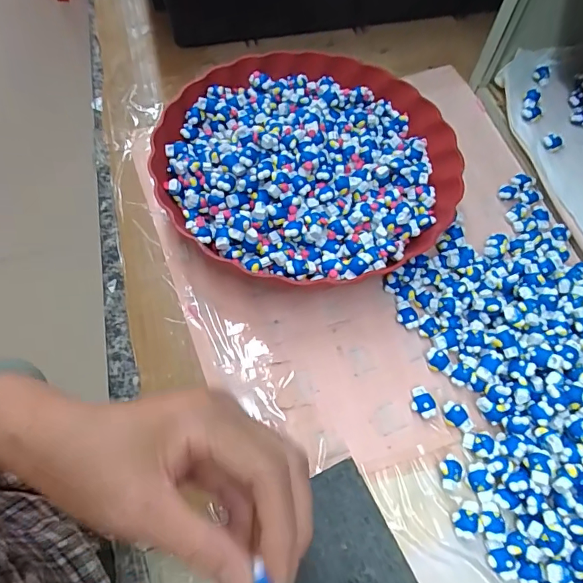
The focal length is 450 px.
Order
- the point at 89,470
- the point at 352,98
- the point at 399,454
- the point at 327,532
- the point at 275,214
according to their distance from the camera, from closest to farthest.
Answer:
the point at 89,470 < the point at 327,532 < the point at 399,454 < the point at 275,214 < the point at 352,98

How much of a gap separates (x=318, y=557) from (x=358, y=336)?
14.9 cm

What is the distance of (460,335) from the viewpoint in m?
0.33

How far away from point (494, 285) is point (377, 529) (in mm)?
201

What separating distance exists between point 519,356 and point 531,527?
0.10m

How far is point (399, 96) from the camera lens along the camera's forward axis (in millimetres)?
419

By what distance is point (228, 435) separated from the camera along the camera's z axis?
0.19 metres

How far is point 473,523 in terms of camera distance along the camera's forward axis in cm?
26.9

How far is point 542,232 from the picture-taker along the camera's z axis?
1.264 feet

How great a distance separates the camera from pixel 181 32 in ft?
1.86

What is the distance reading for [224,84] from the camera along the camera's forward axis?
420 mm

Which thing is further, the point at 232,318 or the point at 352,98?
the point at 352,98

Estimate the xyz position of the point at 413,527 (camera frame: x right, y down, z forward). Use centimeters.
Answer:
(7.5, 14.6, 27.7)

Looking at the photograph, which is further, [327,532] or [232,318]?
[232,318]

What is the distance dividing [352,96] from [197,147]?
0.500ft

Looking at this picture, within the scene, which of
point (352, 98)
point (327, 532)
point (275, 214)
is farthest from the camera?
point (352, 98)

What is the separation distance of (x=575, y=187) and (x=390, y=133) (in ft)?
0.57

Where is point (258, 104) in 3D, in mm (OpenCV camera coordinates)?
(-30, -167, 402)

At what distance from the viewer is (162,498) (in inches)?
7.34

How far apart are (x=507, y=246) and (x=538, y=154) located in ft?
0.38

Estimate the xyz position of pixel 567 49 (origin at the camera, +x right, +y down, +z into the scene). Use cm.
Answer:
(28.6, -25.1, 46.6)

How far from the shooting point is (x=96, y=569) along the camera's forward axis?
310 mm
